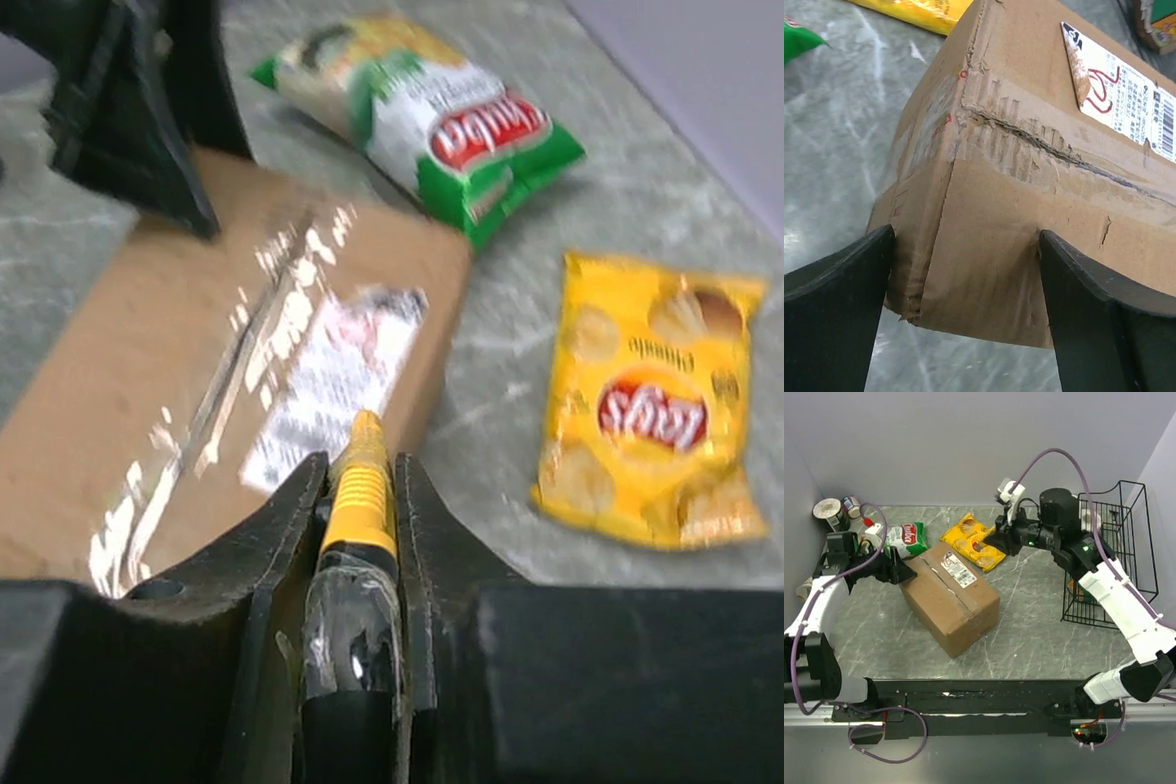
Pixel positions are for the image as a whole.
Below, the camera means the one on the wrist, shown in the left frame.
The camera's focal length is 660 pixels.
Prompt: If I'm looking through this camera, how far away is the yellow utility knife at (362, 501)? Measure in mm.
Response: 113 mm from the camera.

Prompt: Which is more close to camera, the point at (258, 18) or the point at (144, 327)?
Response: It looks like the point at (144, 327) is nearer.

Prompt: i need the depth for the point at (401, 346)
Measure in mm.
Response: About 344 mm.

Prompt: How far away does the point at (194, 678) sit from the point where this was shot? Measure in mm.
Response: 50 mm.

Prompt: How much distance lies between the point at (401, 346) and the yellow utility knife at (362, 501), point to point? Measure in mm.
Response: 235 mm or so.

Prompt: So how far away from us is the point at (419, 537) in this picture? Measure in mm.
Response: It's roughly 95 mm from the lens.

